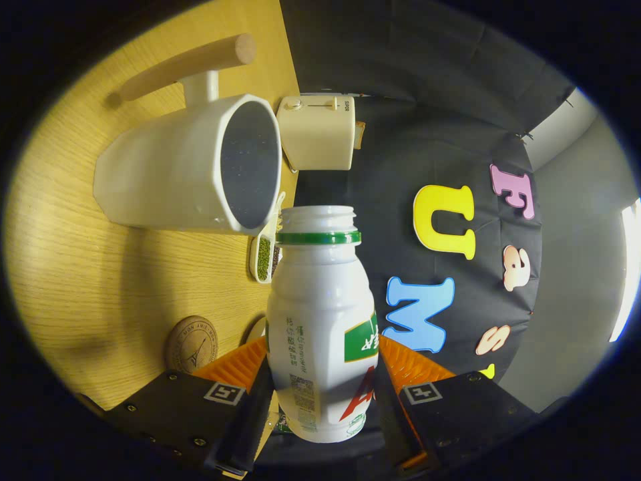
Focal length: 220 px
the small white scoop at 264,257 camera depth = 36 cm
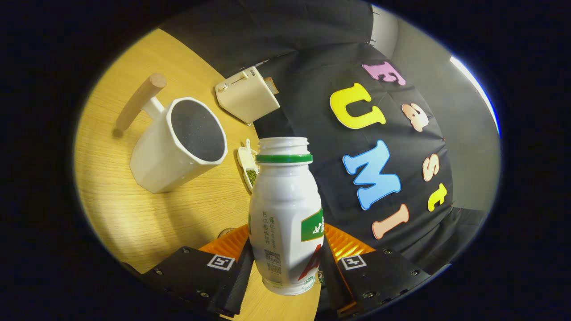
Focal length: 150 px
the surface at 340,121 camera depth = 70 cm
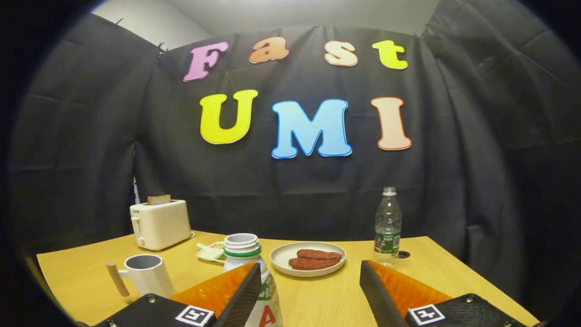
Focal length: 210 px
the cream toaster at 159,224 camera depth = 56 cm
